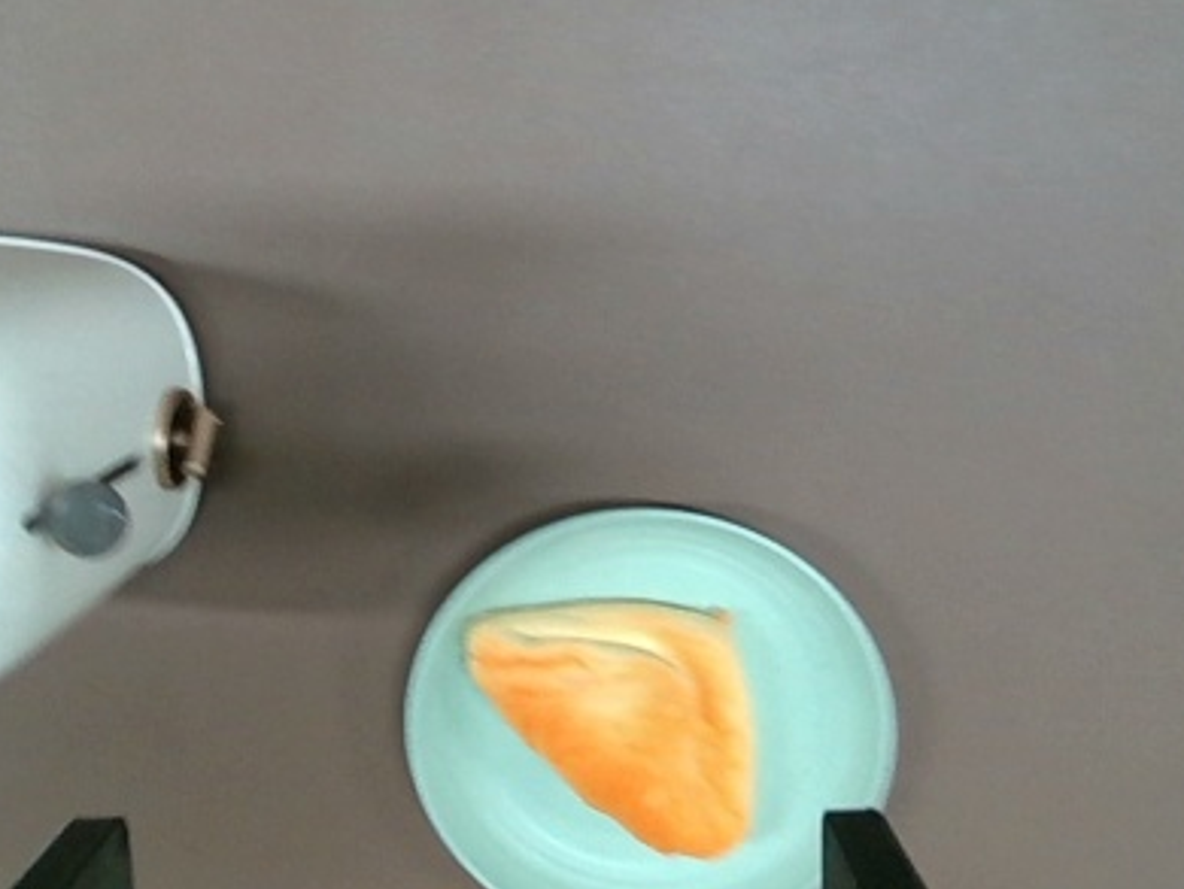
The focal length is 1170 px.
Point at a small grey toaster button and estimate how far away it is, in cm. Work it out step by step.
Pixel: (80, 520)
Opposite edges: (47, 494), (122, 535)
Size in the image = √((122 - 47)² + (535 - 494)²) = 85 px
Actual size ≈ 2.5 cm
Distance from the camera = focal length × actual size / size in the image = 1170 × 2.5 / 85 = 34.4 cm
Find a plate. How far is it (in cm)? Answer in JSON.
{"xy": [793, 817], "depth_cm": 50.0}
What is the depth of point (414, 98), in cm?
45.7
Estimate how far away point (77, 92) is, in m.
0.465
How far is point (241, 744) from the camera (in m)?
0.521
